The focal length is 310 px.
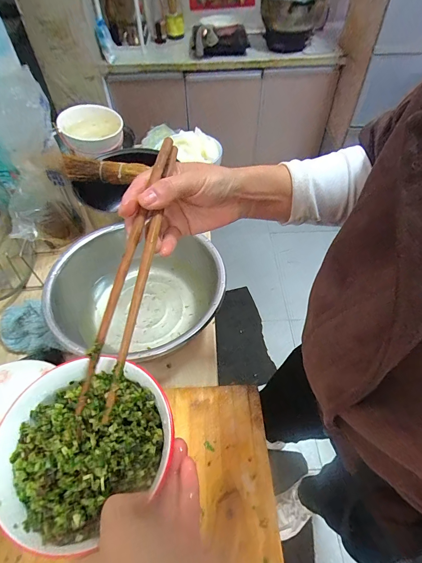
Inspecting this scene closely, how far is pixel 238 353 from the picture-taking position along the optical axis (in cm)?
127.1

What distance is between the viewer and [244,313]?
1.38 meters

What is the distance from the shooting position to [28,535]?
19.6cm

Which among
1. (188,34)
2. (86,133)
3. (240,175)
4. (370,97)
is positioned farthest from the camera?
(188,34)

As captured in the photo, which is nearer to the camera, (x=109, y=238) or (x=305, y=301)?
(x=109, y=238)

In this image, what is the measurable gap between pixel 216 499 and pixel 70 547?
237 mm

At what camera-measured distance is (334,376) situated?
0.20 meters

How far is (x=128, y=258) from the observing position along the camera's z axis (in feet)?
0.78

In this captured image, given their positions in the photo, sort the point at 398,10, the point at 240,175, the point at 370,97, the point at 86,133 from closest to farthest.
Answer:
the point at 240,175 → the point at 86,133 → the point at 398,10 → the point at 370,97

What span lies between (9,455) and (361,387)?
0.807ft

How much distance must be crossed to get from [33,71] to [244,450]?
1324 mm

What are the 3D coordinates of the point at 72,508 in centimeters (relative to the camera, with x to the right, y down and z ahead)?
(-9.0, 14.8, 20.2)

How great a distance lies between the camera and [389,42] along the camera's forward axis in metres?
1.16

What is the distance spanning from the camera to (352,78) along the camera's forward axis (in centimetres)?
145.8

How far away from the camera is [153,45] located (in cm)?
154.0

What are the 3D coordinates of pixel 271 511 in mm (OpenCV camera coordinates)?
(73, 277, 371)

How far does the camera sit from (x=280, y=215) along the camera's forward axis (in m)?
0.33

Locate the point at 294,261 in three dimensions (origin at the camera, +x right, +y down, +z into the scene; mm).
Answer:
(410, -101, 1516)

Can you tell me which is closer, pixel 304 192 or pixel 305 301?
pixel 304 192

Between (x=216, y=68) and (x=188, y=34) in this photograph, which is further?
(x=188, y=34)

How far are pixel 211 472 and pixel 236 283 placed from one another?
1.07 m

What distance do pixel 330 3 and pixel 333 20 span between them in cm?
6.7

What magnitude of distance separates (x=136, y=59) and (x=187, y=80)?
25.6 cm
